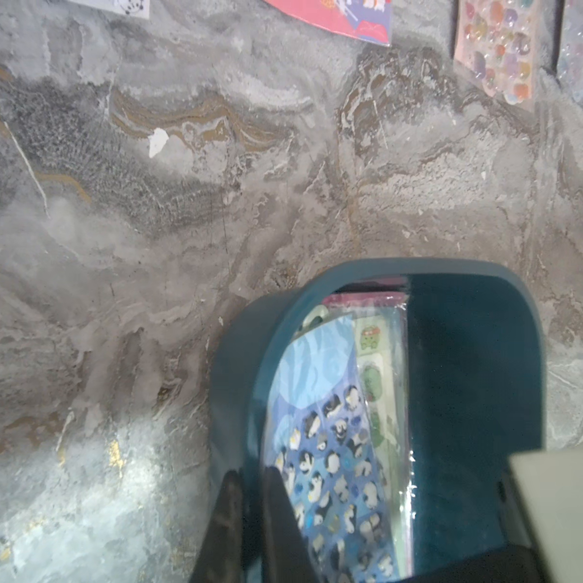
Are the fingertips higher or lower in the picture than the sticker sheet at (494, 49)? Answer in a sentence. In the picture, the fingertips appear lower than the sticker sheet at (494, 49).
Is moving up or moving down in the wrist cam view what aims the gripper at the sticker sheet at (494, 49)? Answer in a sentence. It has to go up to point at the sticker sheet at (494, 49).
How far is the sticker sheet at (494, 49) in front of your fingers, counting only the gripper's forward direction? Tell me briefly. Roughly 22.5 cm ahead of the tips.
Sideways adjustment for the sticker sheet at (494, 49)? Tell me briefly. Close to 17.7 cm right.
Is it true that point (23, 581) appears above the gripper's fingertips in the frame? No.
